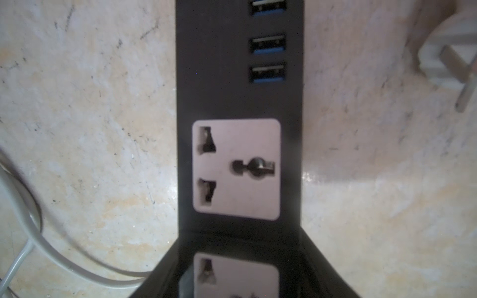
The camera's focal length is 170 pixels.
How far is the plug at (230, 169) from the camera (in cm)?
6.6
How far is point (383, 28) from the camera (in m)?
0.09
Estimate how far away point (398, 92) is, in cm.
9.3
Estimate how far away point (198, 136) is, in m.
0.07
